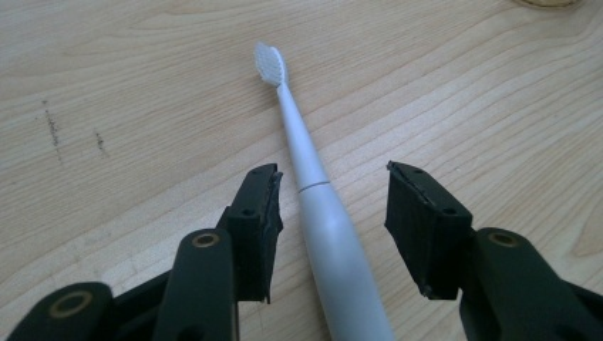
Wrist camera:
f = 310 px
How far away from the viewer does the toothbrush at column 313, row 192 sit? I need it in m. Round it. Just the number. -> 0.14
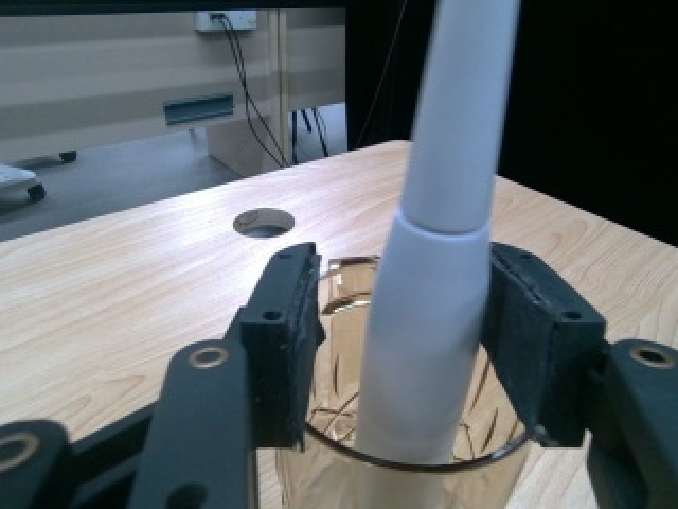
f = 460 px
How far away from the viewer does the white toothbrush-like handle at column 433, row 308 sit? I need it in m. Round it. Just the number. -> 0.08
